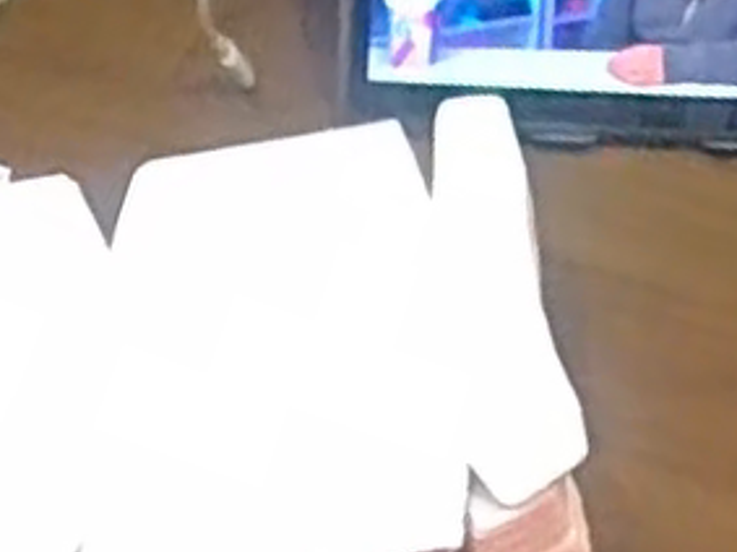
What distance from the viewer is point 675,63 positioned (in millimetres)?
620

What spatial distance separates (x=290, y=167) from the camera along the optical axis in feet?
1.818

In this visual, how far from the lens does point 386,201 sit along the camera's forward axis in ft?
1.781

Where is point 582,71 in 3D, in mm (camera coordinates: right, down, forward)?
(82, -79, 618)

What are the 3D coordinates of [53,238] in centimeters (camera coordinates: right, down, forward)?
(-10.4, -1.3, 54.5)

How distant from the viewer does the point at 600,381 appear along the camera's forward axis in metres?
0.542

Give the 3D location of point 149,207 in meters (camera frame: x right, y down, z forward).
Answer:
(-0.073, -0.023, 0.553)

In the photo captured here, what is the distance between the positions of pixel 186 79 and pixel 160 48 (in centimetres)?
2.0

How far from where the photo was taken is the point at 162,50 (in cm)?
64.5

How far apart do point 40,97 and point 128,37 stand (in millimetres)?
45

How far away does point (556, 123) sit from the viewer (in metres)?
0.621

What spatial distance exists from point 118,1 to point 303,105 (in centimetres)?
9.5

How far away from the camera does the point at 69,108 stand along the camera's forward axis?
629mm

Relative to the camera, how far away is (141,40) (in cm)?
64.8

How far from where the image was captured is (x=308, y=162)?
55.3cm

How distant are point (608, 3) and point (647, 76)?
0.032 metres
